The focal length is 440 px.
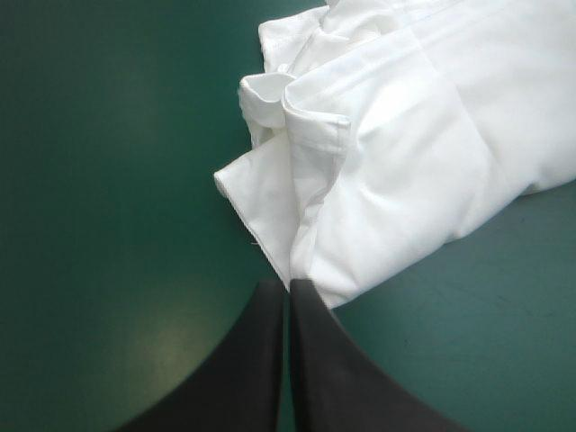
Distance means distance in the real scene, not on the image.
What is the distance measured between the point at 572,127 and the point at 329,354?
0.992 feet

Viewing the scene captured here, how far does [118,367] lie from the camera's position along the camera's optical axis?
33.8 cm

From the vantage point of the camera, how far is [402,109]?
290mm

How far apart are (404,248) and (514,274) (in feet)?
0.312

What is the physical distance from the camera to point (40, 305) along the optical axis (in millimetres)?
355

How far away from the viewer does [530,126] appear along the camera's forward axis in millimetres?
302

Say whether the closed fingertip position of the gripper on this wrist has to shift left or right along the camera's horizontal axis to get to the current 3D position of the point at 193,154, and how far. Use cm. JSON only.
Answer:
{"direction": "left", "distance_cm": 7.5}

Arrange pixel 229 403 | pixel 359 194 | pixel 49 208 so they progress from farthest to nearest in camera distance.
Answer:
1. pixel 49 208
2. pixel 359 194
3. pixel 229 403

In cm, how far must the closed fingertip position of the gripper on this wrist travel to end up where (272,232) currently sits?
19.6

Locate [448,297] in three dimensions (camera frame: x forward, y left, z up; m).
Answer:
(0.316, -0.116, -0.073)

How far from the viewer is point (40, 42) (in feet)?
1.311

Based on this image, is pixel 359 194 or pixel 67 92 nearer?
pixel 359 194

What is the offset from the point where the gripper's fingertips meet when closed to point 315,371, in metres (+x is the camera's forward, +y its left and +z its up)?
(-0.045, -0.004, 0.002)

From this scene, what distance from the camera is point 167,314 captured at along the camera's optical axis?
0.340m

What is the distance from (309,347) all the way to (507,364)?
0.914 feet

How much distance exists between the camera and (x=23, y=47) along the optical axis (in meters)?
0.401

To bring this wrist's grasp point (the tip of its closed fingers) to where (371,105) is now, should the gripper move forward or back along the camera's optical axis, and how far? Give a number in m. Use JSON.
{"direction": "forward", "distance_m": 0.166}

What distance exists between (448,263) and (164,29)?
30.0cm

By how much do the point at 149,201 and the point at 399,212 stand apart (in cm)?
19.7

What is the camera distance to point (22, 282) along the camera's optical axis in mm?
361

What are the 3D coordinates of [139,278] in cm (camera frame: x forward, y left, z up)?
(34.8, 11.2, -6.6)

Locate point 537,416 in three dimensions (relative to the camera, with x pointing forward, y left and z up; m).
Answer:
(0.296, -0.167, -0.147)

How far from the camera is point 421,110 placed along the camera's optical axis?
0.293 m

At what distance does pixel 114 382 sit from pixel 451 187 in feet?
0.918

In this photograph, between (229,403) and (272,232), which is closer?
(229,403)

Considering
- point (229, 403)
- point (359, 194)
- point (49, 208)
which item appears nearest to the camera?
point (229, 403)
